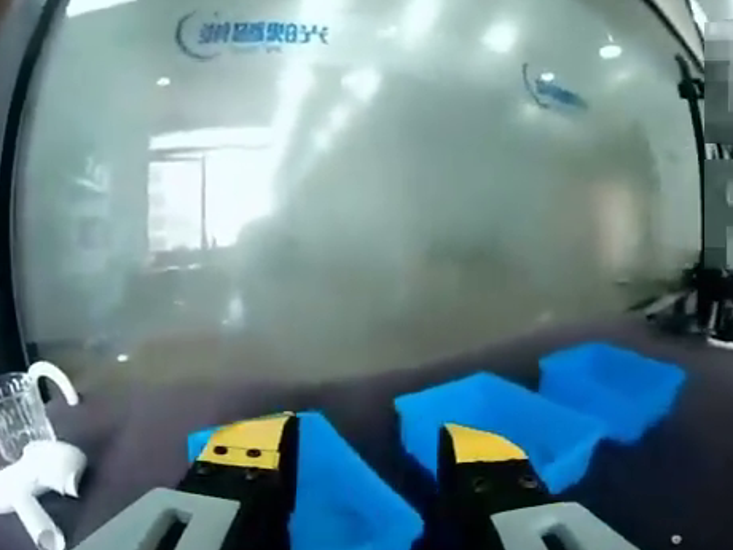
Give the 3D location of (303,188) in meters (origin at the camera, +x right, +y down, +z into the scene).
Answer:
(-0.088, -0.121, 0.460)

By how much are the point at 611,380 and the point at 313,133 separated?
1.760ft

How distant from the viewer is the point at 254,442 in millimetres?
85

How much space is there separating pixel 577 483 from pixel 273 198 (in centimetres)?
48.2

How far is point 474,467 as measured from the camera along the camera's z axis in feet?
0.241

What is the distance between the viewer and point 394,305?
0.524 metres

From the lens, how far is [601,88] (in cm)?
66.2

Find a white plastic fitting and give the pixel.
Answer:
[48, 471]

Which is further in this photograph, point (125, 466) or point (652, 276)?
point (652, 276)

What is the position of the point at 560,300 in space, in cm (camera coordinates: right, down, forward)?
(42.2, 5.5, 65.2)

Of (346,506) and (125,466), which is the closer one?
(346,506)

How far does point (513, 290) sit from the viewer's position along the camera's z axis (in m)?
0.601

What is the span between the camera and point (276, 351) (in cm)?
47.3

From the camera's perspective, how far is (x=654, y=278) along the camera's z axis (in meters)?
0.826

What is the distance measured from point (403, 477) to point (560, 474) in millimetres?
133

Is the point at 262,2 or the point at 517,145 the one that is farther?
the point at 517,145

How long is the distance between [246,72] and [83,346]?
1.576ft

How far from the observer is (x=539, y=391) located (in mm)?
363
